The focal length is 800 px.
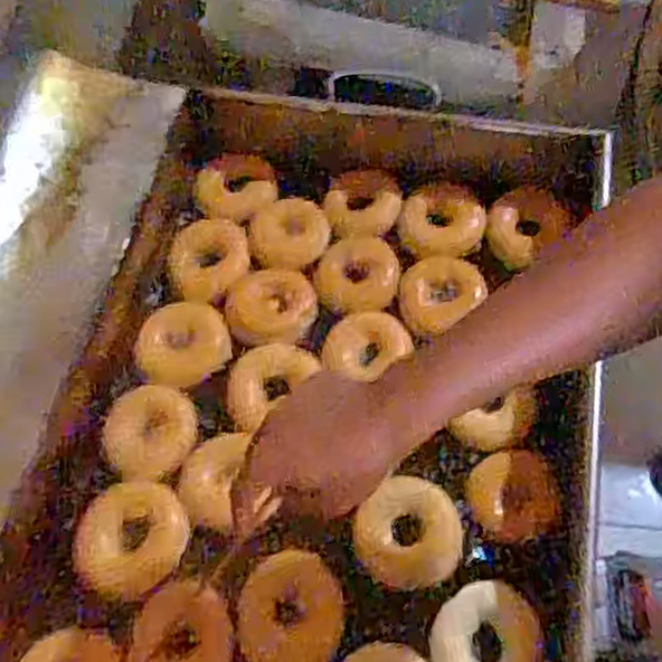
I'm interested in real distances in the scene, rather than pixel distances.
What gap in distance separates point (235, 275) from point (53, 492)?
0.272m

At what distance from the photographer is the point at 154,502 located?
0.828 metres

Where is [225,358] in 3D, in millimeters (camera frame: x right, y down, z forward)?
(-108, 24, 867)

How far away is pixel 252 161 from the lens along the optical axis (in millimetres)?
912

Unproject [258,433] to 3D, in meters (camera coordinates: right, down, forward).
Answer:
(-0.069, 0.097, 0.835)

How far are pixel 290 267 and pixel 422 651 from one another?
402mm

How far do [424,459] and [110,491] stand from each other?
300 millimetres

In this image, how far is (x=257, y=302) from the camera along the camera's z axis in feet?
2.924

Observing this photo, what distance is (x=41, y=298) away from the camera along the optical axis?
2.681 feet

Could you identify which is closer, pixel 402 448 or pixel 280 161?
pixel 402 448

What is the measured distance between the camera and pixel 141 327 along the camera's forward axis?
0.855 metres

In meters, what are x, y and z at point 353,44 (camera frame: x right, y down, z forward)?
(0.027, -0.350, 0.945)

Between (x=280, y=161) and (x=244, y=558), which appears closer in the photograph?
(x=244, y=558)

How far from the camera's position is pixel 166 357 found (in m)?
0.857

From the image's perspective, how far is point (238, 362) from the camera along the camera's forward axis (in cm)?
86.8

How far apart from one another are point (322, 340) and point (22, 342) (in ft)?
0.953

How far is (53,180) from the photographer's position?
0.833 m

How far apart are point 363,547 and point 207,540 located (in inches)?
5.73

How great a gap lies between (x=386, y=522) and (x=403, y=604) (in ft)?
0.233

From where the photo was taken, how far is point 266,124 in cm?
88.4

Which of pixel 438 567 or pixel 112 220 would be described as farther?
pixel 112 220
